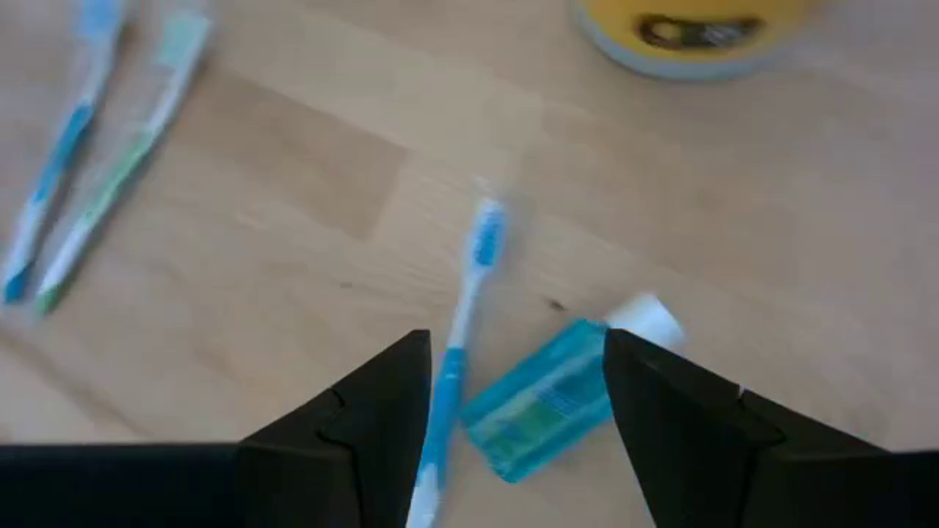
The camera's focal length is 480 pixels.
Operator: How far vertically does the blue tube at (550, 399) sit from the gripper's forward line, in the gripper's own frame? Give it in m.
Robot: Offset is 0.059 metres down.
Operator: What's the spacing between the jaw tips and the blue toothbrush at (462, 330)? Give it in m.
Robot: Estimated at 0.102 metres.
Operator: How much do the fingers need to go left or right to get in line with the blue tube at (550, 399)? Give it in m.
Robot: Roughly 0.020 metres to the right for the blue tube at (550, 399).
Operator: Distance the end effector must still advance to draw level with the blue tube at (550, 399)? Give it in m.
Robot: 0.061 metres.
